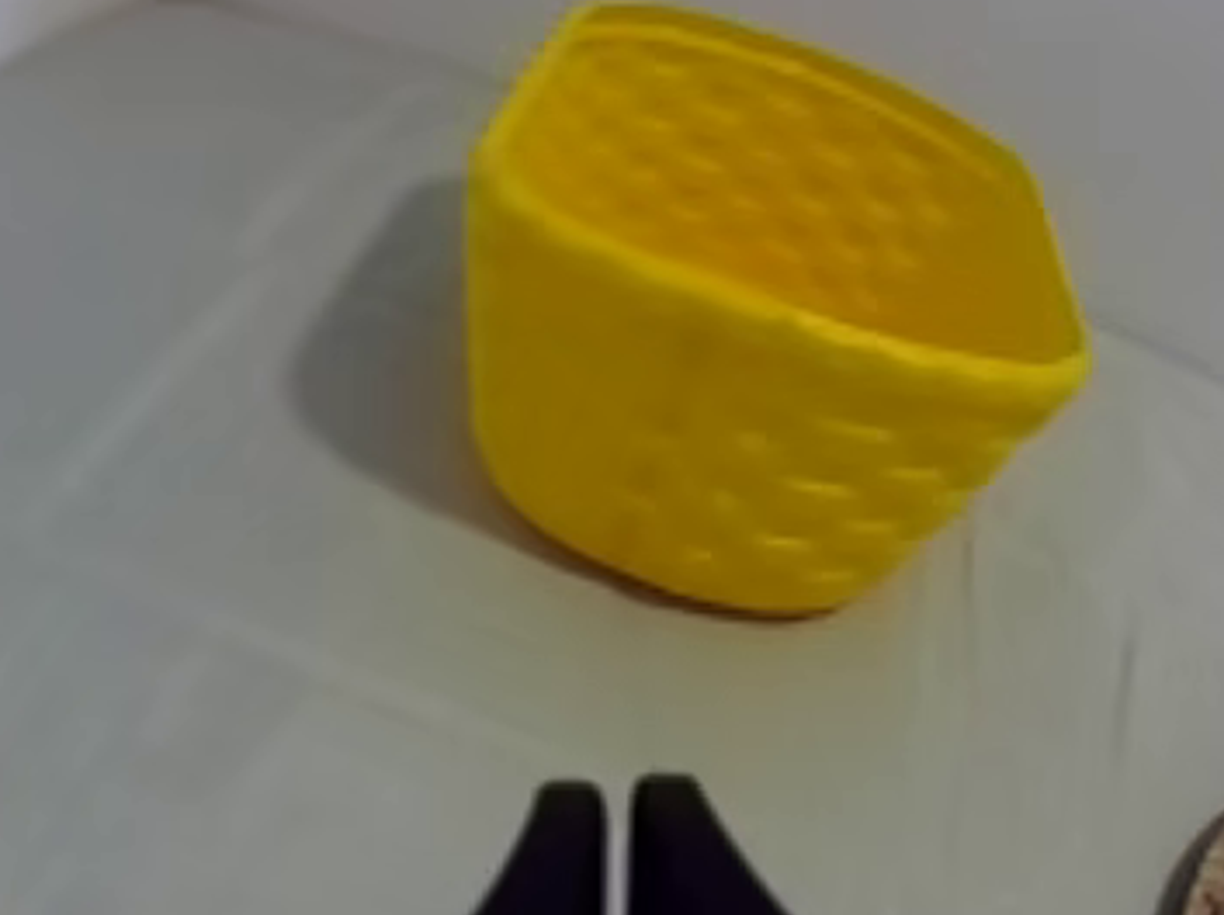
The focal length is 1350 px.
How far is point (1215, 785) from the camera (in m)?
0.438
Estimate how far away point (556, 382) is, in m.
0.382
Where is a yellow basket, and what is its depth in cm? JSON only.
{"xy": [781, 334], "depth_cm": 34.7}
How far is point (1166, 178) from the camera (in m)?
0.631
